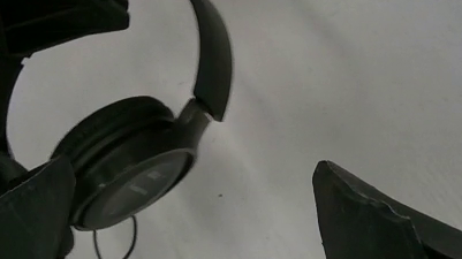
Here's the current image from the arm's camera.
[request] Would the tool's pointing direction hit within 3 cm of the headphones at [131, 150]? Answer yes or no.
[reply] no
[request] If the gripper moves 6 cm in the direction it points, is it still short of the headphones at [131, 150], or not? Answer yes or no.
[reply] no
